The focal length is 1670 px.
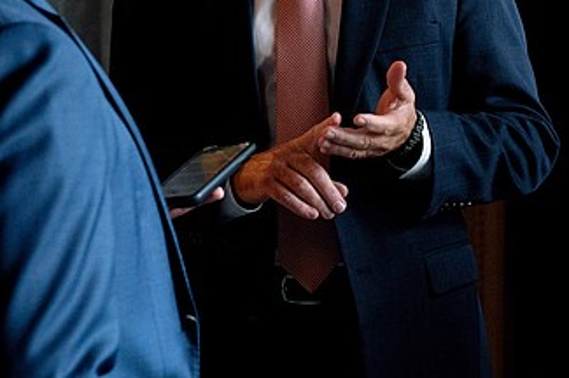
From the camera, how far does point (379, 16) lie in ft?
8.40

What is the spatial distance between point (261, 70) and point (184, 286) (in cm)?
82

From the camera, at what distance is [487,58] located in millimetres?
2618

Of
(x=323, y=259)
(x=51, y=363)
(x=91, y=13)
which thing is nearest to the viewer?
(x=51, y=363)

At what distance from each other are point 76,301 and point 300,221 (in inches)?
37.5

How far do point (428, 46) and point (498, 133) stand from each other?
178 mm

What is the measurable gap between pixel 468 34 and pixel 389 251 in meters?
0.38

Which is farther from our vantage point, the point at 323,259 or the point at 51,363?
the point at 323,259

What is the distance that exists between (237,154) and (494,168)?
0.54m

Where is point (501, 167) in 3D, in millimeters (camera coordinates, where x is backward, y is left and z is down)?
(-2575, -337, -34)

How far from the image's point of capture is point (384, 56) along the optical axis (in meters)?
2.57

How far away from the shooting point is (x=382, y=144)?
2355mm

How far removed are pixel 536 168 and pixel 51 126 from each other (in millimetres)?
1197

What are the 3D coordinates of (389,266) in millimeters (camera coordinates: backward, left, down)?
(-2521, -159, 118)

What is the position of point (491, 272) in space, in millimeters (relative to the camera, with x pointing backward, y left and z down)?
(-6177, -768, 310)

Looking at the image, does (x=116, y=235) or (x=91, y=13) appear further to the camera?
(x=91, y=13)

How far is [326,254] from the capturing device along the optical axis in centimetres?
253

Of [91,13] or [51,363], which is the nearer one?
[51,363]

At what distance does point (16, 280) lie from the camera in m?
1.58

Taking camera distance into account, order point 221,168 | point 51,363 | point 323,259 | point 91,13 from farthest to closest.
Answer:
point 91,13 → point 323,259 → point 221,168 → point 51,363

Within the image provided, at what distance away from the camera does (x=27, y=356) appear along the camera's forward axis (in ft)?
5.16

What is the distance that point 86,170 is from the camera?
5.36 ft

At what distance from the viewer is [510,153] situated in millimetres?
2577
